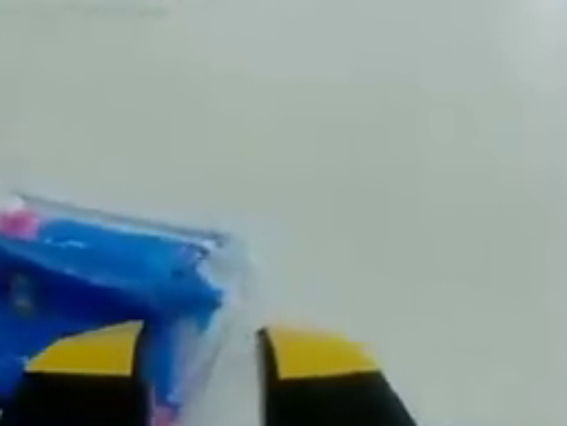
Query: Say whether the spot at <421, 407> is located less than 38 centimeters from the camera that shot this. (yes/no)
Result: Yes
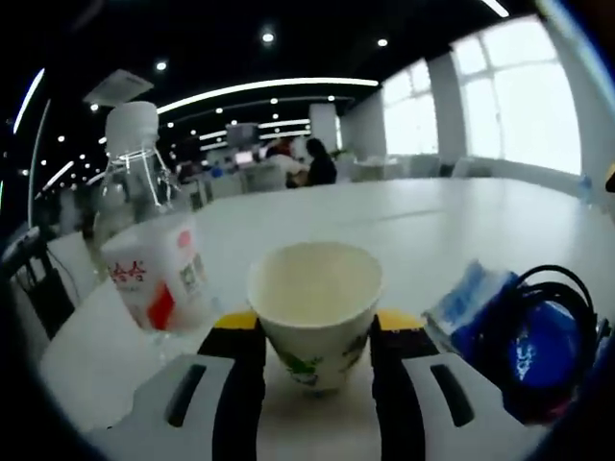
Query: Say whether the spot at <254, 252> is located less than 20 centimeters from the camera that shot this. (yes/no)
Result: No
